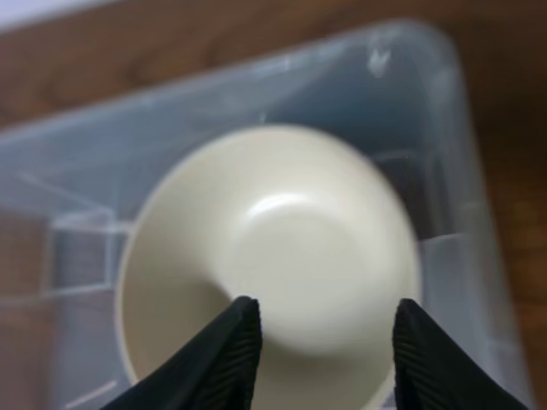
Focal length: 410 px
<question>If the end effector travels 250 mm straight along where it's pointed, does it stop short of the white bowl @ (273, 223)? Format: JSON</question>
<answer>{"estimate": false}</answer>
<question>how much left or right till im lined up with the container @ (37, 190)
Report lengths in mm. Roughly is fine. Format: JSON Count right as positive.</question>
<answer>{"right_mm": -206}</answer>
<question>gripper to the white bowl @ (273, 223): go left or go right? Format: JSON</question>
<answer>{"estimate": "left"}</answer>
